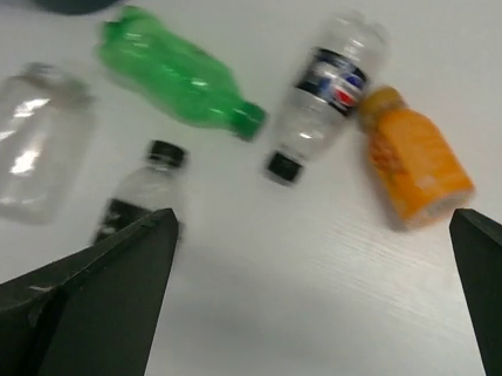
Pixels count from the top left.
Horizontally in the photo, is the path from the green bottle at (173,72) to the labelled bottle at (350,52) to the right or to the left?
right
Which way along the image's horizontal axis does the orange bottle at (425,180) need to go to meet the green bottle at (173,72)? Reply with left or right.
left
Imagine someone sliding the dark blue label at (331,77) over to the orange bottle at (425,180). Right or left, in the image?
right
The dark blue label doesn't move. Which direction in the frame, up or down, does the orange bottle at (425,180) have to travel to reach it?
up
